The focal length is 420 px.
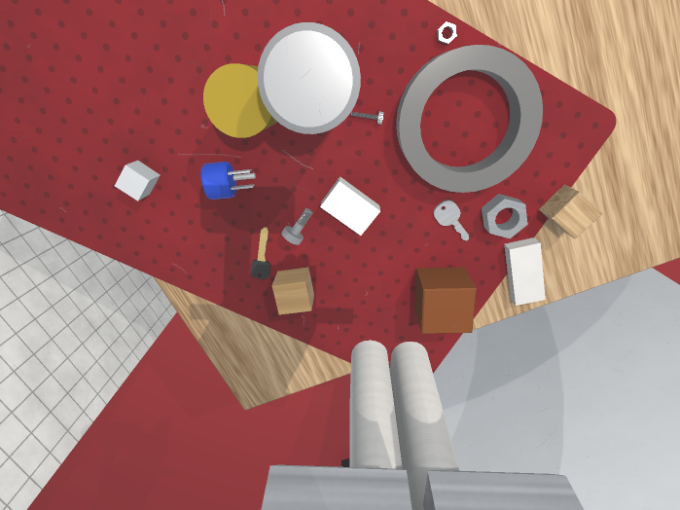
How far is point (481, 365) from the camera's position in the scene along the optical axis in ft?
2.800

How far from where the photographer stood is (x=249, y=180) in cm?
36.6

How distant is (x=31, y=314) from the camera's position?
606 mm

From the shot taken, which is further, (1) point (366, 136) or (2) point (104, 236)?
(2) point (104, 236)

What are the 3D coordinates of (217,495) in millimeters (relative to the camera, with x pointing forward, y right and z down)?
(1865, -546, 1073)

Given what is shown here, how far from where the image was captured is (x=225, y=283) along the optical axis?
0.407 m

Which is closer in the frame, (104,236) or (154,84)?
(154,84)

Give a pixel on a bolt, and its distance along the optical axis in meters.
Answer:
[374, 117], 0.336 meters

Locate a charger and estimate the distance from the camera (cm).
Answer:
[223,180], 34.0 cm

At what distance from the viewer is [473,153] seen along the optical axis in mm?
351

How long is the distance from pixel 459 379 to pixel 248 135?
731mm

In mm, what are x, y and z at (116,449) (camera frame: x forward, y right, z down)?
(1773, -949, 823)

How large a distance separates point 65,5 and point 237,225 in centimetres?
21.1

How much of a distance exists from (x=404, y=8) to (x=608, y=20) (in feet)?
0.503

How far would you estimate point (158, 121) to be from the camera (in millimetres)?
349

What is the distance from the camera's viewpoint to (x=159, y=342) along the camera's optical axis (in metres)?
1.552

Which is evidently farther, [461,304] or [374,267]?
[374,267]

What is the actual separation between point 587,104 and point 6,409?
0.721 m

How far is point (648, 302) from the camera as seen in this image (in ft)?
2.651

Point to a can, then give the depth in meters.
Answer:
(308,78), 0.209 meters

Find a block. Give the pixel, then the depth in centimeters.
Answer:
[350,206], 35.4 centimeters

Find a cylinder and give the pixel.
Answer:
[236,101]
